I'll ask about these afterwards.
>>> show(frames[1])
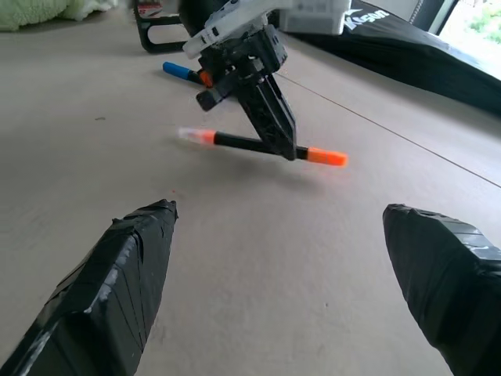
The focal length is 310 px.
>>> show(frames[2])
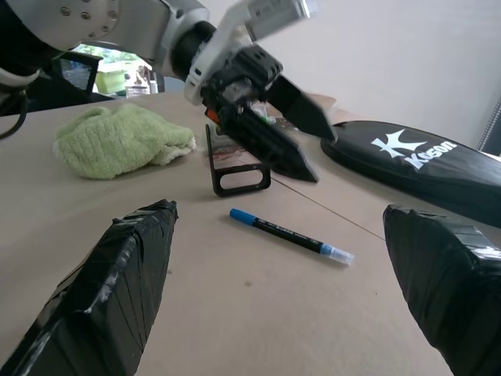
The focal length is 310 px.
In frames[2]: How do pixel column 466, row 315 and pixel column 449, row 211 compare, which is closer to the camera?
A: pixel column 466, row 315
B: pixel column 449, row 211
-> A
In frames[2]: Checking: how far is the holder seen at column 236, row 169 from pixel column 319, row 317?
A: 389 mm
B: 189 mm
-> B
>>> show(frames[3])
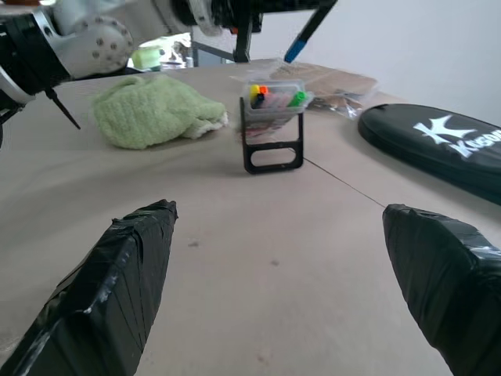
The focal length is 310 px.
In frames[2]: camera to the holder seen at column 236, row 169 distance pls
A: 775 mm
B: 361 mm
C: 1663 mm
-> B
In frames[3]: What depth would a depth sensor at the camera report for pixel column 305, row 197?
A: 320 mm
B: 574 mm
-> A
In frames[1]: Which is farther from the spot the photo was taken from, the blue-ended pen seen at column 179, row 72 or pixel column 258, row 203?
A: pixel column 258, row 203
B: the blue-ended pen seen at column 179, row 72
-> B
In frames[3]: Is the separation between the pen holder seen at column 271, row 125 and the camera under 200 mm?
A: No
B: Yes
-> A
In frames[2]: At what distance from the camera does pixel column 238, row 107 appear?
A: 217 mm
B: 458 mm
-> A
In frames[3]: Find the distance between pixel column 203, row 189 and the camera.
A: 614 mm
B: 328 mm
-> B
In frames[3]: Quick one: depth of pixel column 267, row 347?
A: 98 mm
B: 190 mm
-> B
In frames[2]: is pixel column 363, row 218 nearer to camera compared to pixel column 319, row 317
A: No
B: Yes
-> A
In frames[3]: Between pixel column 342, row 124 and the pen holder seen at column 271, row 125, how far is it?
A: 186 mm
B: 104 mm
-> A
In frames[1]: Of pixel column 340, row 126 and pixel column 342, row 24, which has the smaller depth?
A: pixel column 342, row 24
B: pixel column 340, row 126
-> A
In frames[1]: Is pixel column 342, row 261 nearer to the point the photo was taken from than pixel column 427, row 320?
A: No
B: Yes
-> A
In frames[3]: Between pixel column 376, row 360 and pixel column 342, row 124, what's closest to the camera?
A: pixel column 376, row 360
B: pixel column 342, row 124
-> A
